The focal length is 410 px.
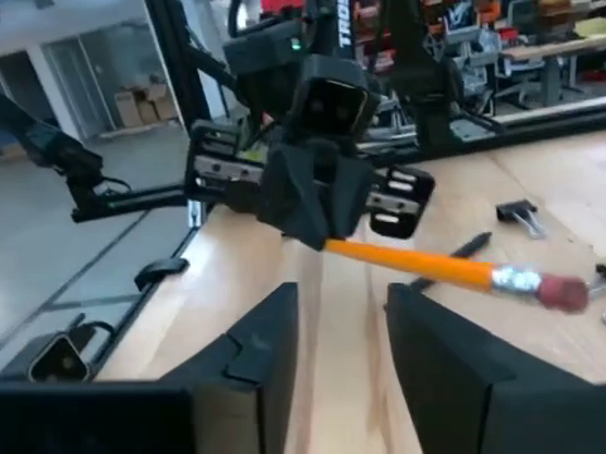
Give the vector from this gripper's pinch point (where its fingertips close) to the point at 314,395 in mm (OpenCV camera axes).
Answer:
(-3, 91, 158)

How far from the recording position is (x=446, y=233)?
0.418m

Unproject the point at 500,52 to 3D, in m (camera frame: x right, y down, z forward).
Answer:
(0.996, -0.882, 2.052)

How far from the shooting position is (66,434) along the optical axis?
0.118 ft

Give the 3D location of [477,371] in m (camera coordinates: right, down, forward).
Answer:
(0.026, 0.022, 0.061)

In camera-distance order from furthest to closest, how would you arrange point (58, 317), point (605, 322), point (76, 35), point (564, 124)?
point (76, 35) > point (58, 317) > point (564, 124) > point (605, 322)

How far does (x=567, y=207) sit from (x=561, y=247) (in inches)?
3.31

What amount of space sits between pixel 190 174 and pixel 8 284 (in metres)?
3.088

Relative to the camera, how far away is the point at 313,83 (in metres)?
0.278

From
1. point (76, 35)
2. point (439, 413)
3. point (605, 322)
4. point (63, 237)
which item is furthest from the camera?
point (76, 35)

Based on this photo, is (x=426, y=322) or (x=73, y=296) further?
(x=73, y=296)

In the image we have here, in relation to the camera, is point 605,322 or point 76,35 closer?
point 605,322

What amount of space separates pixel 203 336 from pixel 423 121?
459mm

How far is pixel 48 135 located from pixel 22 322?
2002 mm

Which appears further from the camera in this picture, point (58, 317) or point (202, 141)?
point (58, 317)

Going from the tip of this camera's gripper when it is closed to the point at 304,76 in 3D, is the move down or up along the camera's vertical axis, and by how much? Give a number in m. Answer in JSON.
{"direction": "up", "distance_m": 0.124}

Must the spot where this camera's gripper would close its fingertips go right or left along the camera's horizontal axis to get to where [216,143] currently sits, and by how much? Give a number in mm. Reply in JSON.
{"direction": "left", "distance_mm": 72}

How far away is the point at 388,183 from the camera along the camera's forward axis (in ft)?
1.044

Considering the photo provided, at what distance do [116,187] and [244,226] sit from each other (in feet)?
1.079

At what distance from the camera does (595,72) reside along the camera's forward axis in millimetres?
3882

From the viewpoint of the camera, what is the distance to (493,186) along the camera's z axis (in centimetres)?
50.0

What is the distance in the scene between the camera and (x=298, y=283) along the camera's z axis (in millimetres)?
395

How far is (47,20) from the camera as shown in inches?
185.30

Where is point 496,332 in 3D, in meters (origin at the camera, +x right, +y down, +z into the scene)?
(0.135, 0.073, 0.283)

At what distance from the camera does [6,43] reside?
474.3 centimetres

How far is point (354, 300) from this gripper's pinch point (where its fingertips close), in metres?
0.247

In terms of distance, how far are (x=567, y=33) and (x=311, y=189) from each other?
248.8 centimetres
